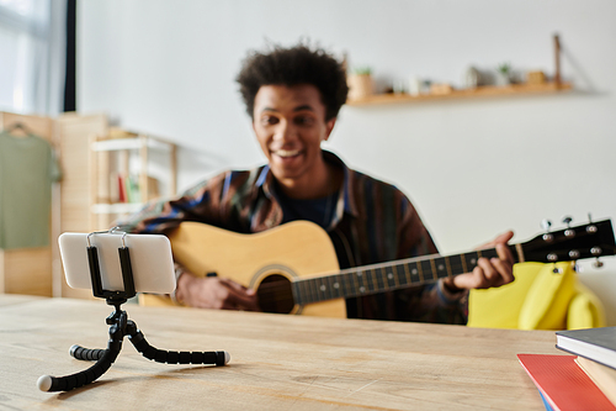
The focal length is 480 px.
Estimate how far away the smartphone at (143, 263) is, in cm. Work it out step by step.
Edges: (62, 260), (174, 265)
Actual span across the line of sight ≈ 12.6 cm
Apparent span = √((174 - 62)² + (265 - 260)²) = 112 px
Distance = focal length × actual span / apparent span = 480 × 12.6 / 112 = 54.0 cm
